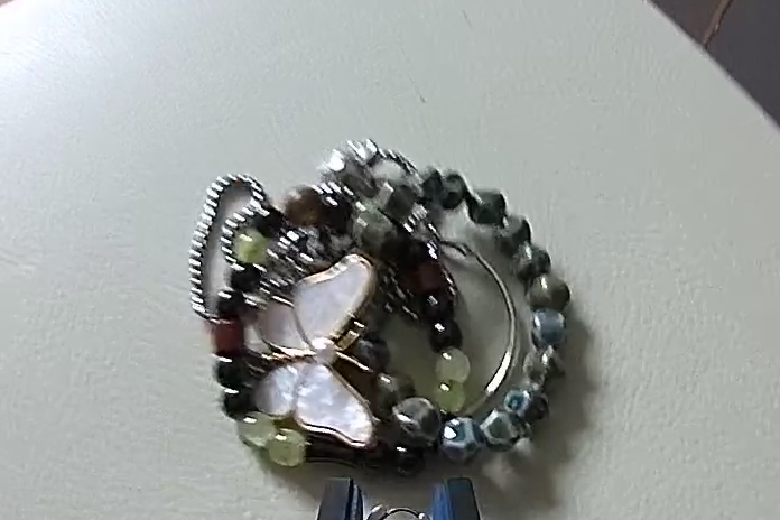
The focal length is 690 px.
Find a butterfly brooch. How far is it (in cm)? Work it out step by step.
Pixel: (308, 327)
Endpoints: (313, 432), (315, 273)
Size in pixels = sqrt((315 - 313)^2 + (432 - 273)^2) = 159 px
Physical size: about 3.5 cm
Distance from the camera = focal length * physical size / size in pixels = 690 * 3.5 / 159 = 15.2 cm
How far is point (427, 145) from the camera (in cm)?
18.8
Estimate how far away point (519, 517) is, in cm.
14.5
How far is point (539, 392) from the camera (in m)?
0.15
